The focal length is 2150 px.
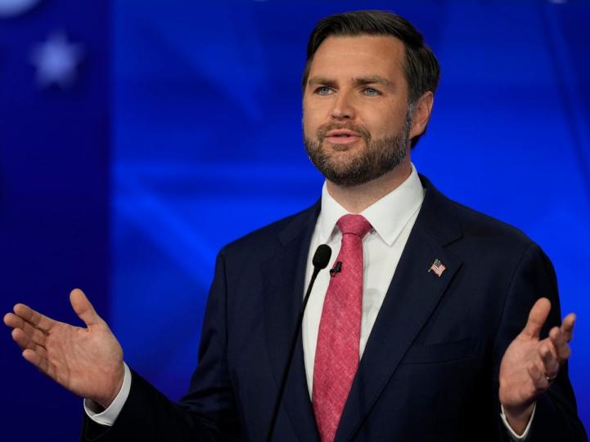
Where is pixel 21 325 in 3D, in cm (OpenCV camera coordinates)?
(-52, 20, 414)

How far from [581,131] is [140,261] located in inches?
61.9

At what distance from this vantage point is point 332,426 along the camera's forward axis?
440 cm

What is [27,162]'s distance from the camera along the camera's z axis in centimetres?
744

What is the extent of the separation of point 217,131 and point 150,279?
56 centimetres

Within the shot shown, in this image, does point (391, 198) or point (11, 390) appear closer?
point (391, 198)

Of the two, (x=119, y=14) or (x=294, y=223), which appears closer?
(x=294, y=223)

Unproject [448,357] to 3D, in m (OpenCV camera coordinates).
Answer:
(0.31, 0.28, 4.37)

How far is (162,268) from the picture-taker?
291 inches

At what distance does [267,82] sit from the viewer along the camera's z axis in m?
7.37

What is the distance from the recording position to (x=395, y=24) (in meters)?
5.08

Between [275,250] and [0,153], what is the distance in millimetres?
2646

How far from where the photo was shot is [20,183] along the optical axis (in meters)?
7.45

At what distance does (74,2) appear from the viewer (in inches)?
294

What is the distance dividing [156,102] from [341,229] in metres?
2.77

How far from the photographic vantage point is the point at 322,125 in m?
4.78

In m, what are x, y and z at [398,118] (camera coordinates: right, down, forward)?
(0.24, -0.24, 4.92)

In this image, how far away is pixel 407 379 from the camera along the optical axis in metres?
4.32

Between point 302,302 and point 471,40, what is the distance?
110 inches

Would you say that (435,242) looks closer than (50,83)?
Yes

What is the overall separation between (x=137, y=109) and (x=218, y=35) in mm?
378
